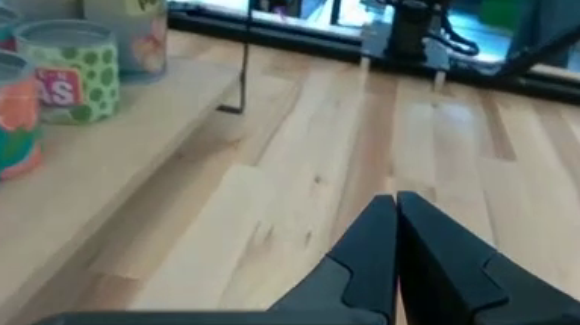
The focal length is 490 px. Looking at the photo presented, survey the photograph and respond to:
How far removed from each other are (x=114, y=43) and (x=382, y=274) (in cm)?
34.3

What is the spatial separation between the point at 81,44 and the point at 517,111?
0.51 m

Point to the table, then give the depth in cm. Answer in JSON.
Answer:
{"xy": [465, 170], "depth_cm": 45.9}

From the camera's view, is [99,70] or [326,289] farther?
[99,70]

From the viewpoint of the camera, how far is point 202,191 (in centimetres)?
38.9

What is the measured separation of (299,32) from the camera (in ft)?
2.43

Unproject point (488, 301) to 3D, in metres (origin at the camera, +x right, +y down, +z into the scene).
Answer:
(0.025, 0.017, 0.059)

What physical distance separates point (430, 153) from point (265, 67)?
10.35 inches

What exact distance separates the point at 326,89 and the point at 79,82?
313 mm

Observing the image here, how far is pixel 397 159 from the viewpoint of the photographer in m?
0.46

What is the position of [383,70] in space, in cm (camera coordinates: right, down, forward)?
(13.4, -13.1, 68.2)

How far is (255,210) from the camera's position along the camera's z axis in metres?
0.38

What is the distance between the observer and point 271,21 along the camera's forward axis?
0.76 metres

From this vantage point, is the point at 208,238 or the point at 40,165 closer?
the point at 40,165

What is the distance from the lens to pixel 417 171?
1.468 ft

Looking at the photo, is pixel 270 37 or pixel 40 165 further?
pixel 270 37

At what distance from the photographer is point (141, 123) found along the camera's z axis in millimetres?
378

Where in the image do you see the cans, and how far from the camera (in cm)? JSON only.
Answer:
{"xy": [43, 32], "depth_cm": 36.3}

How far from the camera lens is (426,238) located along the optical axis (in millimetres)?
81
